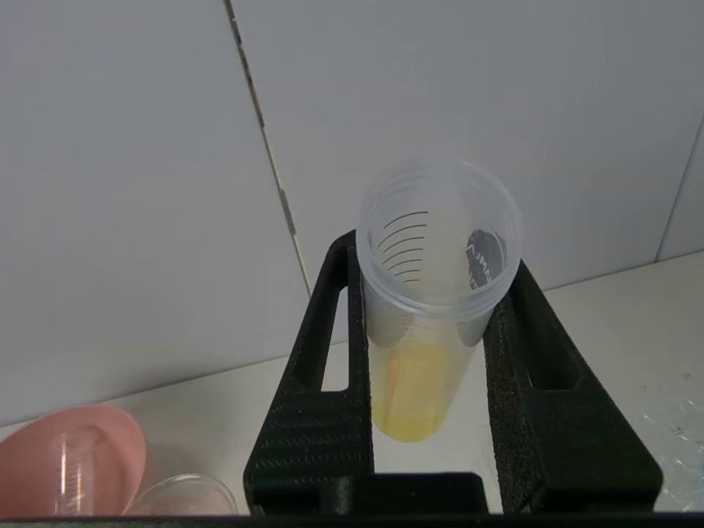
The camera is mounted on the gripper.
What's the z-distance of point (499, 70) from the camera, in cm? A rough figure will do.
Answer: approx. 36 centimeters
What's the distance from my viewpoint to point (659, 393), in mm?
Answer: approx. 413 millimeters
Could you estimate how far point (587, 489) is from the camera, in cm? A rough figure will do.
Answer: approx. 6 centimeters
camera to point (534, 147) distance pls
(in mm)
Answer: approx. 407 millimeters
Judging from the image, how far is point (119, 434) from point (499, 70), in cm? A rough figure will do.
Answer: approx. 44 centimeters
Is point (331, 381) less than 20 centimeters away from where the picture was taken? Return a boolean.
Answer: false
